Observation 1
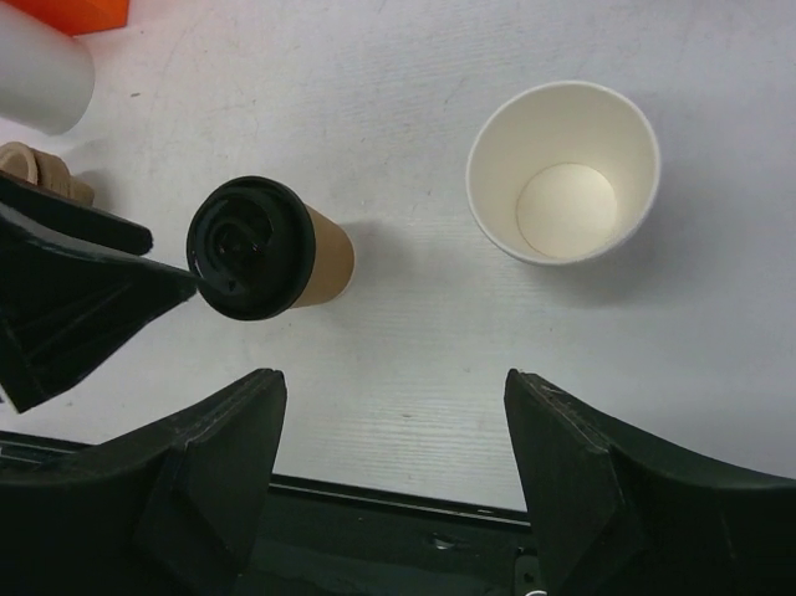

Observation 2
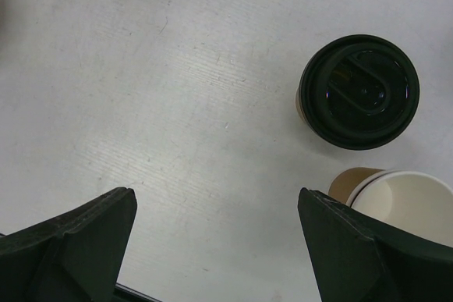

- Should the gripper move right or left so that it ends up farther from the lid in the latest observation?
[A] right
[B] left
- [B] left
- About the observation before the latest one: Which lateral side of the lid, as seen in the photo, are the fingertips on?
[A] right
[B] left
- [A] right
